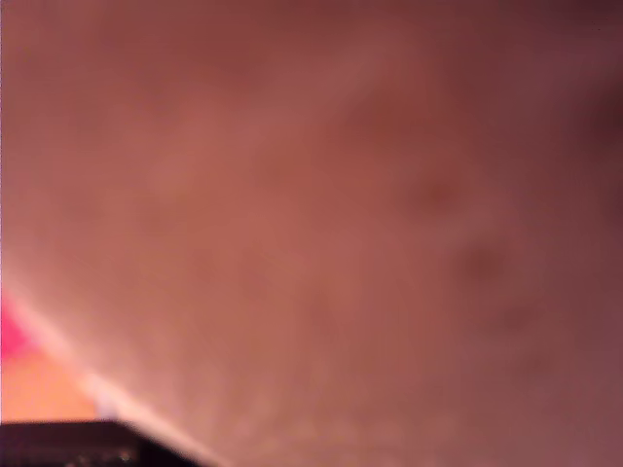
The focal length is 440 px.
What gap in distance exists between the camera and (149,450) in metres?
0.056

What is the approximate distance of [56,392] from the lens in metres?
0.142

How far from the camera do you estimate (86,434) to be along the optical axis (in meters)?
0.057

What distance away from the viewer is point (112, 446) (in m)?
0.055
